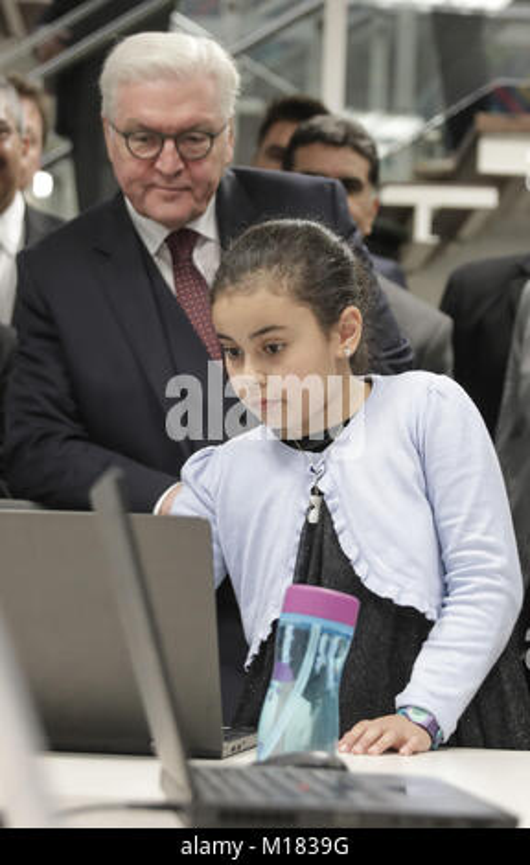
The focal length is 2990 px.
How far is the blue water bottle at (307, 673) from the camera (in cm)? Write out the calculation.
Edge pixels: (320, 587), (293, 755)
Actual size ~ 17.0 cm
Apparent size = sqrt((320 - 293)**2 + (755 - 587)**2) = 170 px
Depth = focal length * actual size / apparent size = 2990 * 17.0 / 170 = 299.0 cm
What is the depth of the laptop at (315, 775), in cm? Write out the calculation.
Edge pixels: (105, 474), (516, 827)
Actual size ~ 42.1 cm
Apparent size = sqrt((516 - 105)**2 + (827 - 474)**2) = 542 px
Depth = focal length * actual size / apparent size = 2990 * 42.1 / 542 = 232.2 cm
